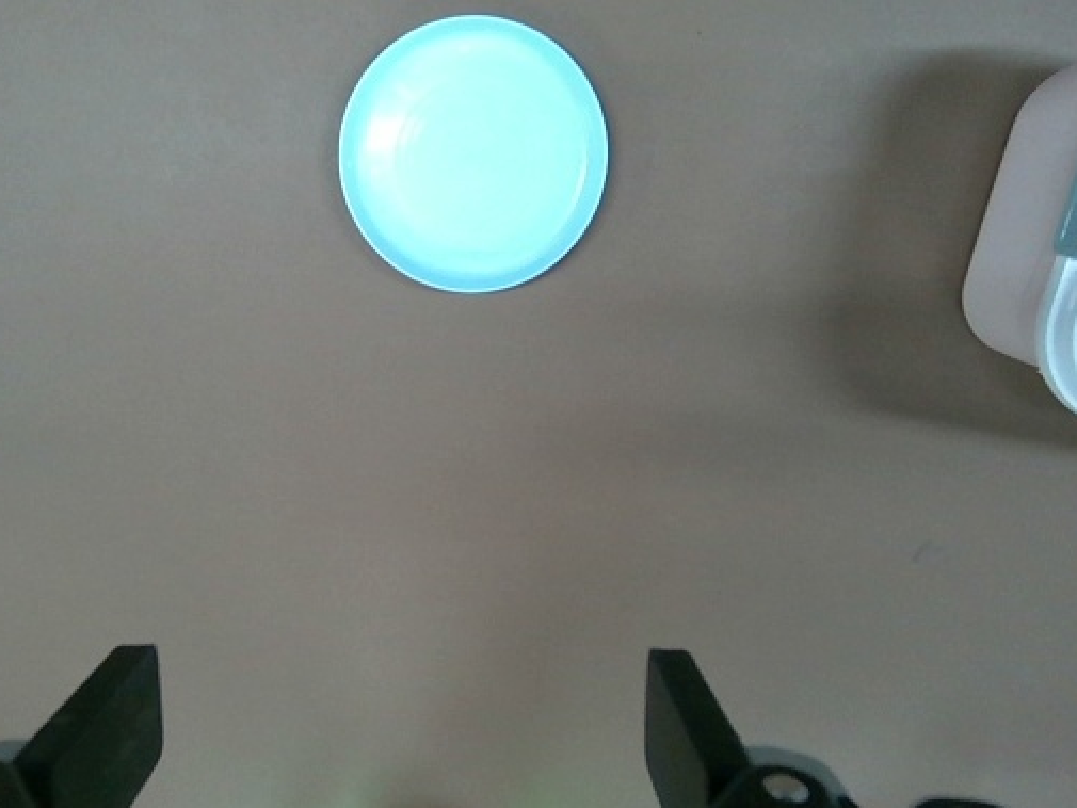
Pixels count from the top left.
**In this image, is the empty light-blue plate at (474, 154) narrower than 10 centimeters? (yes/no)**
no

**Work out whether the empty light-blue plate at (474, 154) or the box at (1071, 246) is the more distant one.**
empty light-blue plate

